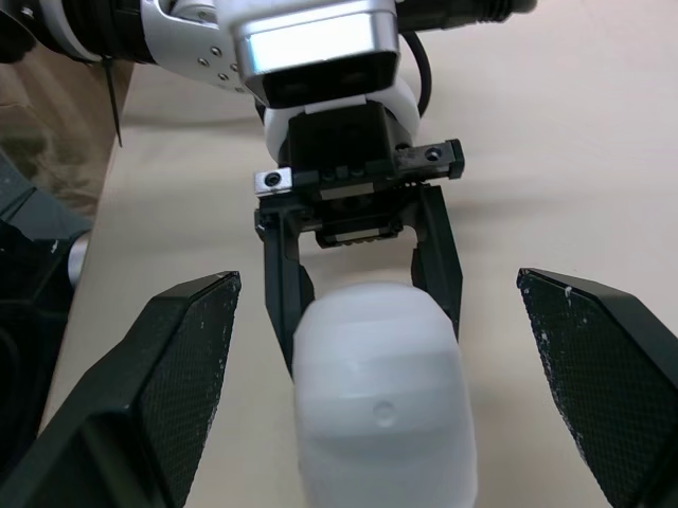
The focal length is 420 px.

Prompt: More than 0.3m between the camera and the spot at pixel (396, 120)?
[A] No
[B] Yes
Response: A

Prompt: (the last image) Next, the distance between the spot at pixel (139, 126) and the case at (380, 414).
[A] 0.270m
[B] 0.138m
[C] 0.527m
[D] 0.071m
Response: A

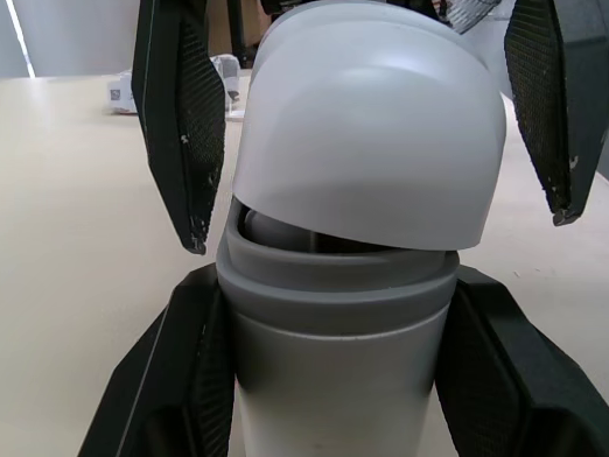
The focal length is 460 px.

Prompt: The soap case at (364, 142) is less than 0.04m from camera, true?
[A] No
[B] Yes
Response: A

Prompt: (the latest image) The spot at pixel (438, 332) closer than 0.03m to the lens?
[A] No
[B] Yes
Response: A

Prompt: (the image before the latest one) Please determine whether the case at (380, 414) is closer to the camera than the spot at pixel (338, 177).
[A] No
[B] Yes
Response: B

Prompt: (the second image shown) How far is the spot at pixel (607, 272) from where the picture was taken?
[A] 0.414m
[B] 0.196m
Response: B

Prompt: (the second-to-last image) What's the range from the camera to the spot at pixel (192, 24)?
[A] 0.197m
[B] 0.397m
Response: A

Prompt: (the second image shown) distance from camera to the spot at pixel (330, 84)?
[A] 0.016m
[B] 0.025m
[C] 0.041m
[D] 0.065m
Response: D

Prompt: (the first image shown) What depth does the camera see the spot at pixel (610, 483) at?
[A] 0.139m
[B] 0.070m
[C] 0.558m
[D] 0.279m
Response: B

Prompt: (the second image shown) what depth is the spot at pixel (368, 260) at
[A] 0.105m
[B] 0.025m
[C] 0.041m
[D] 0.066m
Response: D

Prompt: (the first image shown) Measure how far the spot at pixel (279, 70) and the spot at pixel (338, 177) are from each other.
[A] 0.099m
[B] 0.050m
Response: B

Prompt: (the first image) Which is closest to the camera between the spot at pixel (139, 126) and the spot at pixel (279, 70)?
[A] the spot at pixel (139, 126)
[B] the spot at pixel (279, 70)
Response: B

